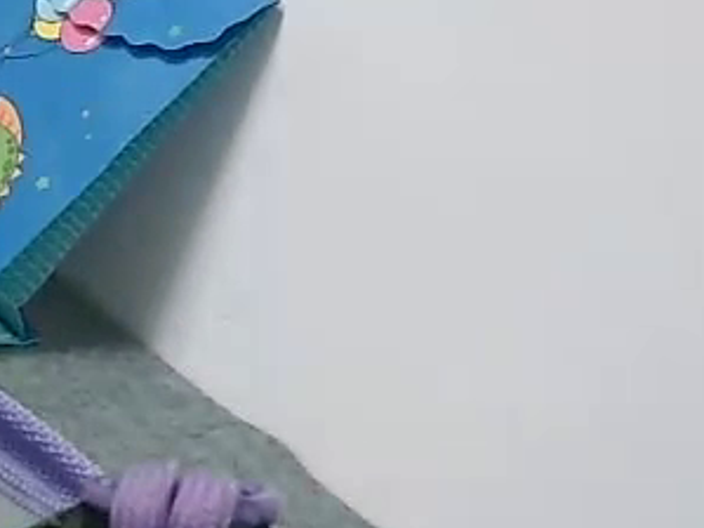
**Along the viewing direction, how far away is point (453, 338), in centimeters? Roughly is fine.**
Maybe 54 cm.

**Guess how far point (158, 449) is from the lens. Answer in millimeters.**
542 mm.

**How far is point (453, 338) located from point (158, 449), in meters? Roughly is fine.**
Roughly 0.16 m in a straight line.

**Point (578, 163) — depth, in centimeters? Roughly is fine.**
Around 51 cm.

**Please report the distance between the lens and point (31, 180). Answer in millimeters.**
Point (31, 180) sits about 559 mm away.

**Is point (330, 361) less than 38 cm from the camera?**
nope

